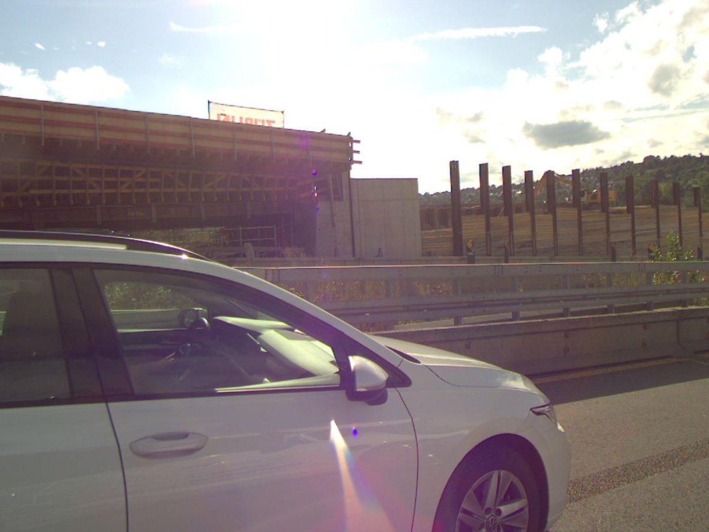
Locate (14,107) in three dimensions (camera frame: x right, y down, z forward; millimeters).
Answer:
(-11522, -5141, 19037)

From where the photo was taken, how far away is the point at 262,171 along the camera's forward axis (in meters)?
26.7

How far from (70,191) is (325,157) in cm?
1134

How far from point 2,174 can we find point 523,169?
2851 centimetres

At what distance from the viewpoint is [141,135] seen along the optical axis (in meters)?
21.6

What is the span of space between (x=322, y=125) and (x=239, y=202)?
5681 millimetres

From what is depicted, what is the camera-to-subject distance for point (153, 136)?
21.9 m

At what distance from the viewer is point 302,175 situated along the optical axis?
2962cm

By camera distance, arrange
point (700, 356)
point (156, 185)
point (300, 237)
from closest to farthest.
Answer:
point (700, 356), point (156, 185), point (300, 237)

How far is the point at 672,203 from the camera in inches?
1773

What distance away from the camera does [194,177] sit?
89.2 ft

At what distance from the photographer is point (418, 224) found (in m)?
31.3

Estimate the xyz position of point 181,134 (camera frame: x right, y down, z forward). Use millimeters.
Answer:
(-6806, -4948, 22534)

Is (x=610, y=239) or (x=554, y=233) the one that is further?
(x=554, y=233)

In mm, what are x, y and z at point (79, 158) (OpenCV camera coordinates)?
(-10688, -4006, 22103)

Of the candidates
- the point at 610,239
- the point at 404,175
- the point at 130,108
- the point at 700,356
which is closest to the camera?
the point at 700,356

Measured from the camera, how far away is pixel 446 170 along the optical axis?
31.8 m

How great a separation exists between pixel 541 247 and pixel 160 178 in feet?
75.3

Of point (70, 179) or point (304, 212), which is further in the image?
point (304, 212)

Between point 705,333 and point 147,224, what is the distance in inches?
1274

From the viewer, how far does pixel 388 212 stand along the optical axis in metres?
30.0

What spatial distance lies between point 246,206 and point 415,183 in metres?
9.45

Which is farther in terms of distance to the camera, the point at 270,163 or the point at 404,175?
the point at 404,175
